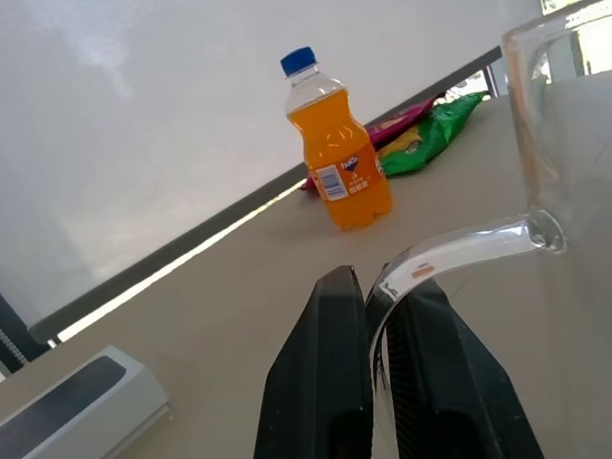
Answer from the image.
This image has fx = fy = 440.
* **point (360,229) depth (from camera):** 39.5 centimetres
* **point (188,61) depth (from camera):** 68.6 centimetres
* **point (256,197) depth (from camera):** 75.8 centimetres
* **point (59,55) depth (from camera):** 60.0 centimetres
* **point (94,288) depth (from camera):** 63.1 centimetres
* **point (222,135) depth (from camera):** 72.8 centimetres
